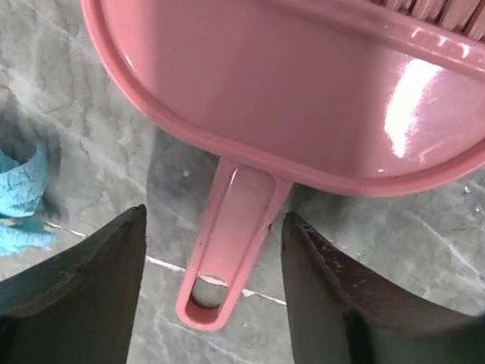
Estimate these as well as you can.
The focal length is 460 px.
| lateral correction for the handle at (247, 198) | right |
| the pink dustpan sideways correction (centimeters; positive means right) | 3.4 |
